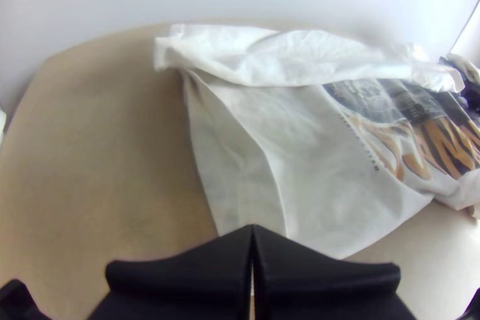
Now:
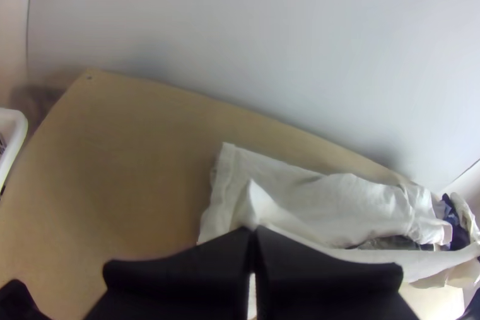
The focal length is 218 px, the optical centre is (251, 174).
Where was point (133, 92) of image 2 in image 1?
[86, 47]
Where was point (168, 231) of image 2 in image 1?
[129, 114]
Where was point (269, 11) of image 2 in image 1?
out of view
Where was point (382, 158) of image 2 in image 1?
[363, 34]
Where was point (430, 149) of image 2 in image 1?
[408, 19]
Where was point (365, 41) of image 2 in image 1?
out of view
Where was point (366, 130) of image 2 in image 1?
[331, 9]
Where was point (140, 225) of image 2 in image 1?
[101, 121]
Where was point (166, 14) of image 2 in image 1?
out of view
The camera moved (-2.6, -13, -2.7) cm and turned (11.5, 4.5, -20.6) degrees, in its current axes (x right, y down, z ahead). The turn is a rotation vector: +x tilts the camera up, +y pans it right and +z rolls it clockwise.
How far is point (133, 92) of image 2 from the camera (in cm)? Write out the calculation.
Match in image 1: (86, 47)
Lens distortion: too large to triangulate
Depth by eye ≈ 31.2 cm
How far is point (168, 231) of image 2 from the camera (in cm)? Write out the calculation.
Match in image 1: (129, 114)
Lens distortion: too large to triangulate
Depth by eye ≈ 22.4 cm
